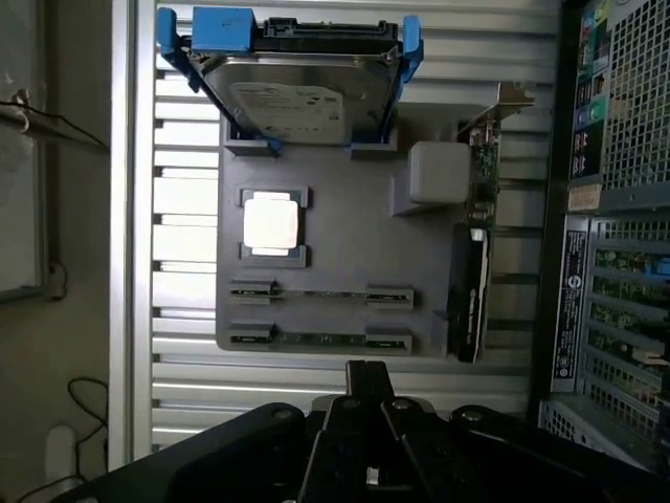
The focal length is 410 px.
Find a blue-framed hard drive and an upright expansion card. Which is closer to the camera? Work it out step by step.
Blue-framed hard drive: pixel (304, 90), depth ≈ 21.7 cm
Upright expansion card: pixel (474, 241), depth ≈ 26.2 cm
Comparison: 21.7 < 26.2
Answer: blue-framed hard drive
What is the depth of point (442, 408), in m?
0.349
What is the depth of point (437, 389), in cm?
34.8
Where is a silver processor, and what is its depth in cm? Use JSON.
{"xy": [272, 223], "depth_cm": 32.3}
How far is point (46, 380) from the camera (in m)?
1.253
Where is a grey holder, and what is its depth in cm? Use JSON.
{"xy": [335, 226], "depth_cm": 33.6}
